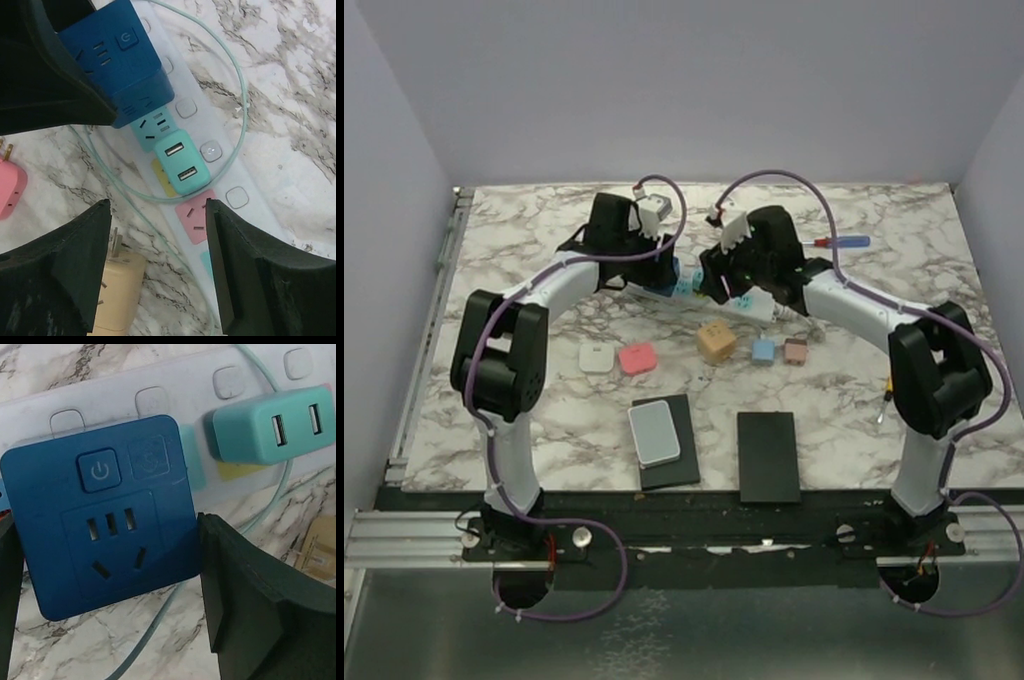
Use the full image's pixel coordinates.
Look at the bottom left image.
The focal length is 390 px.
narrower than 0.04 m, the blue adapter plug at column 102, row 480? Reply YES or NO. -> NO.
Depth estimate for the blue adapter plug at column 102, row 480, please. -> The depth is 12.4 cm.
